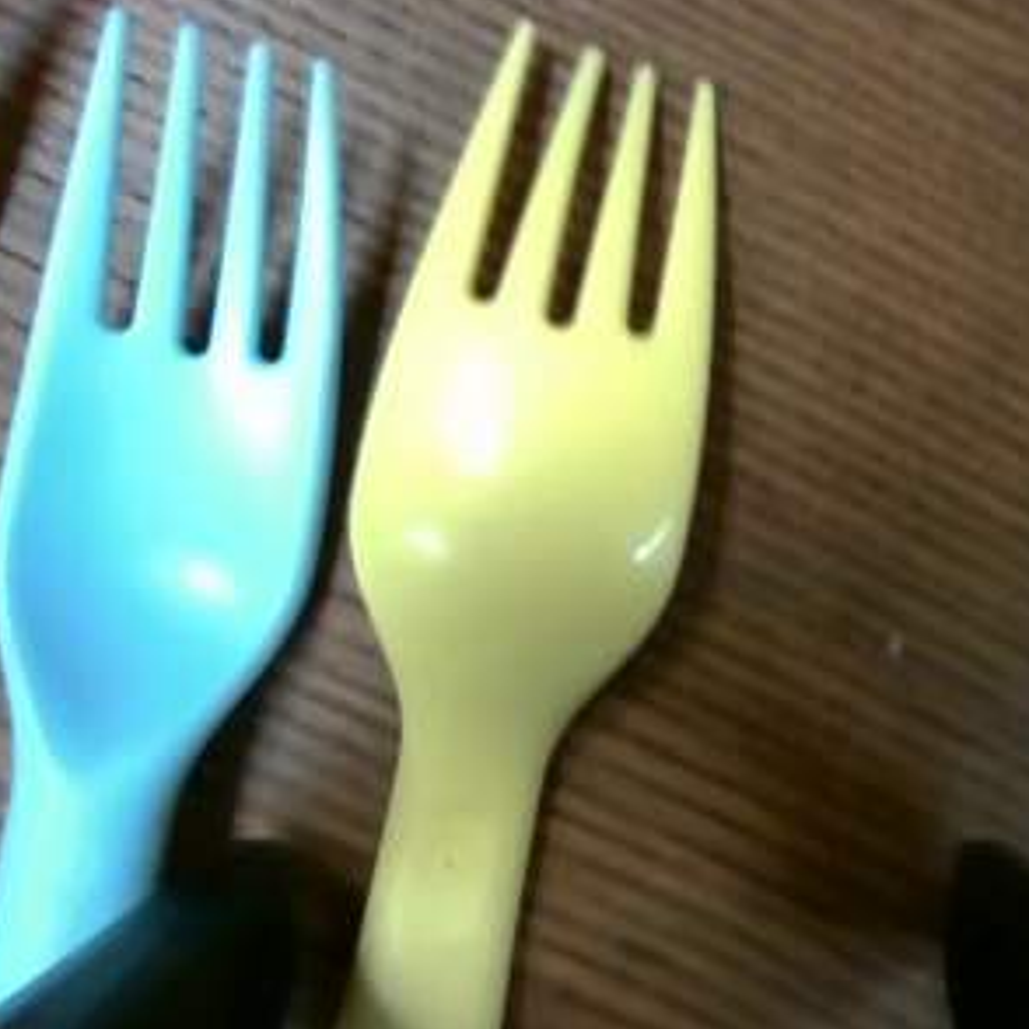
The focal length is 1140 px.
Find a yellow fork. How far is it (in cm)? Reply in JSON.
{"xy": [537, 418], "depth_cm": 8.8}
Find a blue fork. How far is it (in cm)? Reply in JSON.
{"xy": [162, 484], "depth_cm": 9.2}
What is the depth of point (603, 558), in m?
0.089
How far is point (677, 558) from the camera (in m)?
0.092
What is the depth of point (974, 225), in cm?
9.9
